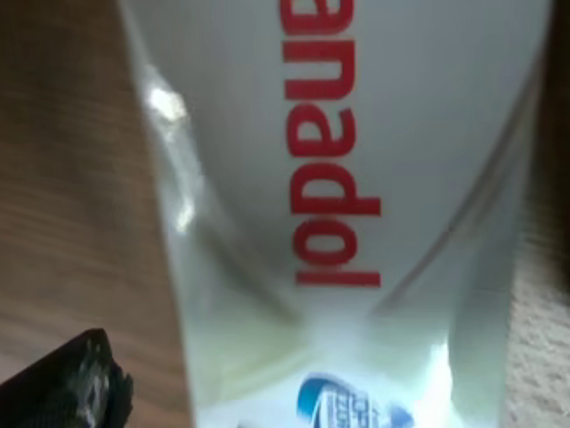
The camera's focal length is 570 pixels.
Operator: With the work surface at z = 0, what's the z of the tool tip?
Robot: 1.8 cm
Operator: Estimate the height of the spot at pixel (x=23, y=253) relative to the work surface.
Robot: 0.0 cm
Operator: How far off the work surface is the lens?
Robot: 9.2 cm
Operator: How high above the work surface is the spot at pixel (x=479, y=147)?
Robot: 2.7 cm
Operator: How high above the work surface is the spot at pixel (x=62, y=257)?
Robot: 0.0 cm
